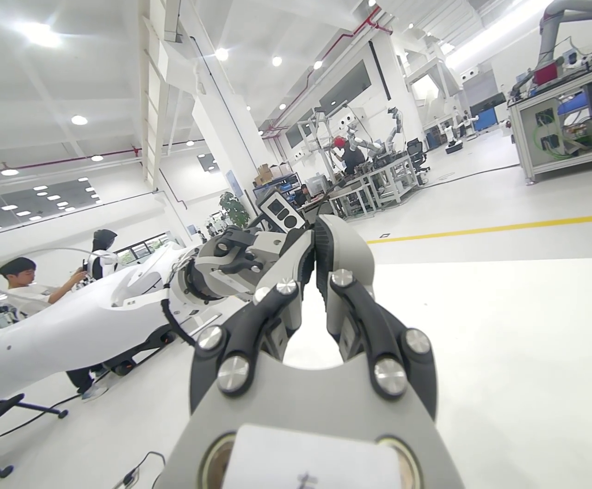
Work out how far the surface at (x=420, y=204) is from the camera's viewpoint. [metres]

3.514

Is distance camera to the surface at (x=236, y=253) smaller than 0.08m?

no

